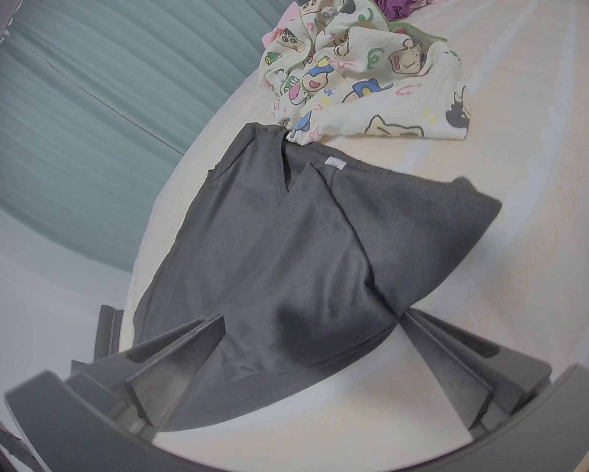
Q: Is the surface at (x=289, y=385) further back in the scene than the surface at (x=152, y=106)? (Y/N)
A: N.
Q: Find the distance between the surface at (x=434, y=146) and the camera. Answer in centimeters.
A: 10.2 centimeters.
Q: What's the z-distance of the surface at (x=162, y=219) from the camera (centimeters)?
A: 61.9 centimeters.
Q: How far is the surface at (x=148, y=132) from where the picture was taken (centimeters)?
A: 112.5 centimeters.
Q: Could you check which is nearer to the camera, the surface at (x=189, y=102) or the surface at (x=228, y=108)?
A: The surface at (x=228, y=108).
